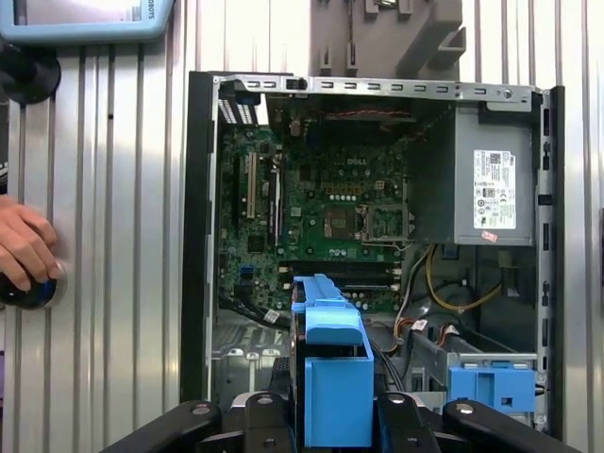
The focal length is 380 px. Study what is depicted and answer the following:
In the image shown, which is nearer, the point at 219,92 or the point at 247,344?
the point at 219,92

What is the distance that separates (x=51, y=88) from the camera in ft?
1.668

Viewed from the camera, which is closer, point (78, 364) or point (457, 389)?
point (457, 389)

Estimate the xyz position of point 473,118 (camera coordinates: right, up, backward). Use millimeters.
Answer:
(172, 111, -369)

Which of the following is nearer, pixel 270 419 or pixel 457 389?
pixel 270 419

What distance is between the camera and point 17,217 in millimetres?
467

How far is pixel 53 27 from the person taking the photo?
0.480m

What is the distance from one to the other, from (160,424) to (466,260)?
19.56 inches

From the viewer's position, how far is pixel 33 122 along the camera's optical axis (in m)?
0.512

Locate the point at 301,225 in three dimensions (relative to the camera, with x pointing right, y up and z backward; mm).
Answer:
(2, 8, -501)

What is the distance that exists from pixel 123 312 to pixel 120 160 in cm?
20.9

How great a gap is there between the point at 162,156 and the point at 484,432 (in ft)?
1.658

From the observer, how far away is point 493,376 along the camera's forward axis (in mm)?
352

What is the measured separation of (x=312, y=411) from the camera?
112mm

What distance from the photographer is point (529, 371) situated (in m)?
0.351

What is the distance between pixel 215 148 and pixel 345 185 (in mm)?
209

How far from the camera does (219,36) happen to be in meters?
0.524
